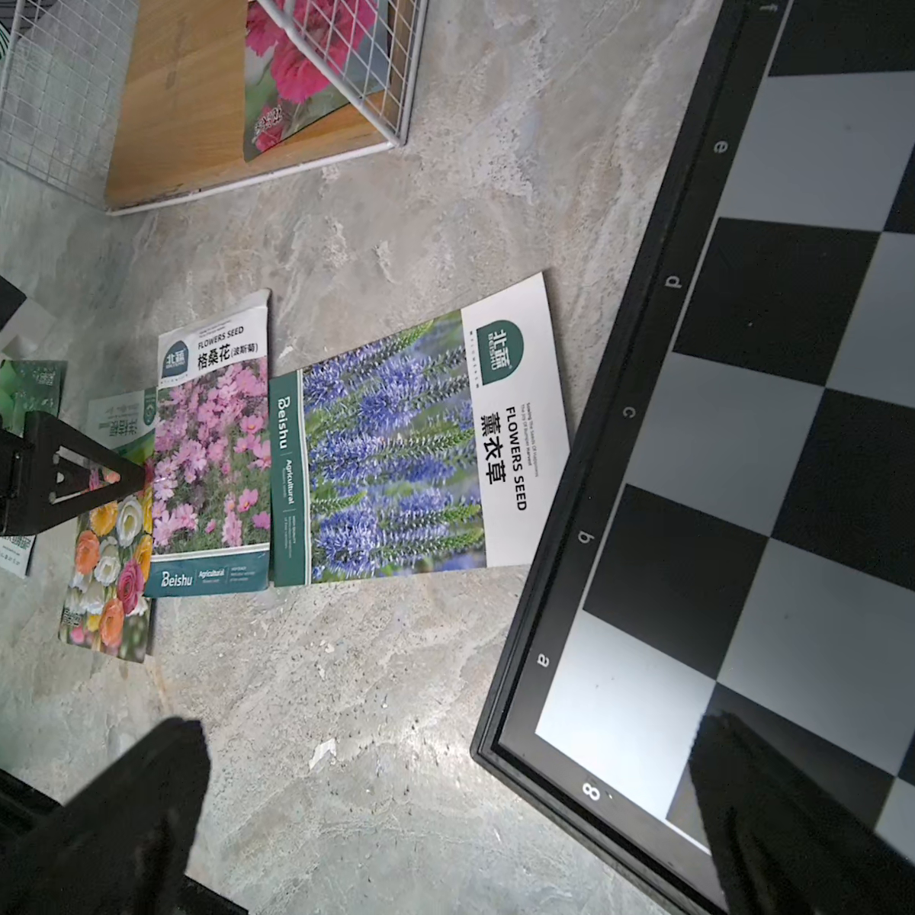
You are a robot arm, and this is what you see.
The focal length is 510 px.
- Say whether the arm needs to shift left or right to align with the chessboard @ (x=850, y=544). Answer in a sentence.
- That's right.
- How far forward of the tool tip is the chessboard, along the tool axis? Tell me briefly.
- Close to 45 millimetres.
